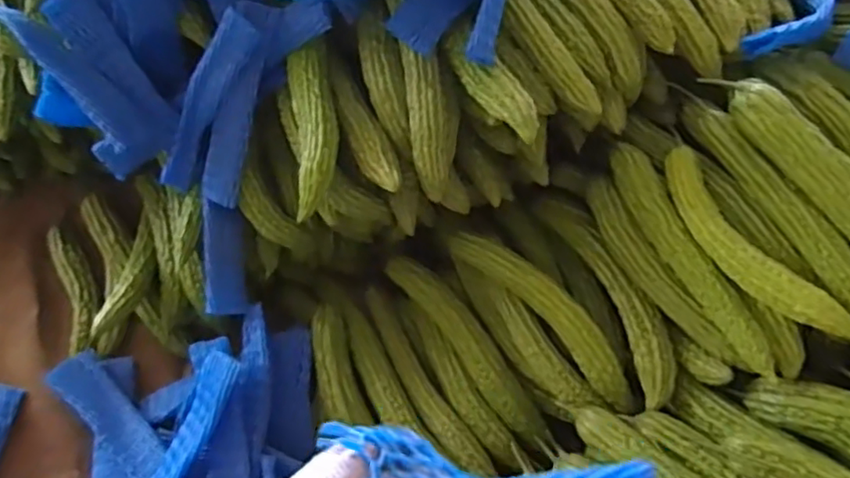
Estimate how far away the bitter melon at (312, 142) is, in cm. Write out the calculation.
Edge pixels: (308, 44), (320, 207)
Physical size ~ 18.3 cm
Size in pixels = sqrt((320 - 308)**2 + (207 - 44)**2) = 163 px
Focal length ~ 630 px
Distance from the camera = focal length * physical size / size in pixels = 630 * 18.3 / 163 = 70.7 cm
